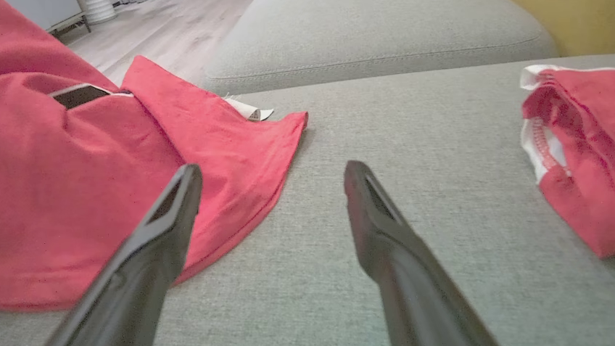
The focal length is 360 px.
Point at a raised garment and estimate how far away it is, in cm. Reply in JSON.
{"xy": [20, 181], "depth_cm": 21.1}
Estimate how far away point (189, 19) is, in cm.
250.6
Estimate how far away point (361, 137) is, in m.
0.278
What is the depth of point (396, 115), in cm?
29.9
